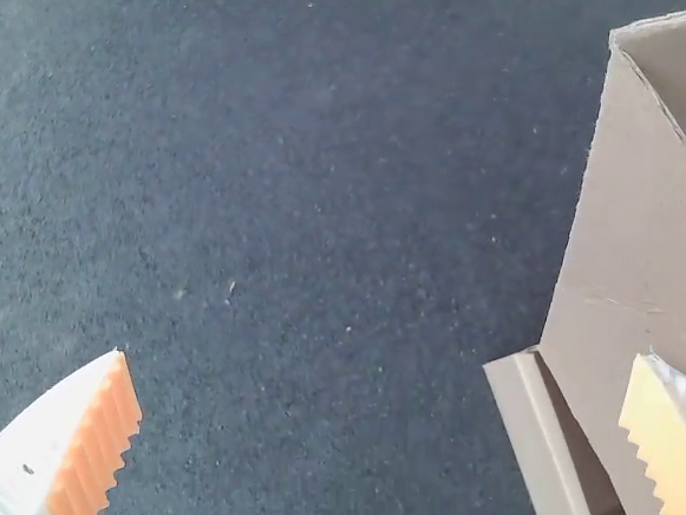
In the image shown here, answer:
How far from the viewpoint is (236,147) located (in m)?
0.306

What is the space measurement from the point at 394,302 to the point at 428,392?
4.2 cm

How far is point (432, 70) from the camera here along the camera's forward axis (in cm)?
30.7

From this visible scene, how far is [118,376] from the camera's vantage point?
0.395ft

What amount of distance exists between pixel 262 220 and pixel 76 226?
0.330ft

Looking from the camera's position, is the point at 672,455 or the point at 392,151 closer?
the point at 672,455

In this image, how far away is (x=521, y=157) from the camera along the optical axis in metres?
0.293

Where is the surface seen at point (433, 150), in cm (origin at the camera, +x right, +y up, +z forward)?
(4.2, 5.0, 29.7)

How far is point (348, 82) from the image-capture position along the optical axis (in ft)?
1.014

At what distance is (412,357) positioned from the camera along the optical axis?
278 mm

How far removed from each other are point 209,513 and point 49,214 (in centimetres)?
17.2

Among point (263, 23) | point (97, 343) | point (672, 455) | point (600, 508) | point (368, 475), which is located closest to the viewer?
point (672, 455)

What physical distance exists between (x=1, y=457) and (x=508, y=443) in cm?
22.3

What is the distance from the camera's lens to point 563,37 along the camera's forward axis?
1.002 feet

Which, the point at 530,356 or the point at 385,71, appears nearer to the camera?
the point at 530,356

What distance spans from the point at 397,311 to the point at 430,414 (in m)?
0.047

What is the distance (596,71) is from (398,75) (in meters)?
0.102

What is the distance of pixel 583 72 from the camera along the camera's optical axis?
300 millimetres

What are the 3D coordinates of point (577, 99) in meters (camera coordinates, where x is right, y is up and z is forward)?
(0.115, 0.079, 0.297)

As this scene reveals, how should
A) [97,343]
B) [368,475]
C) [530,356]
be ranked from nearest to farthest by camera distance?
[530,356]
[368,475]
[97,343]

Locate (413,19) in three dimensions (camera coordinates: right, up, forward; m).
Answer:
(0.035, 0.122, 0.314)

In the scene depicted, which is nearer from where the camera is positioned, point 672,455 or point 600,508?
point 672,455

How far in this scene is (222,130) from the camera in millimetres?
309
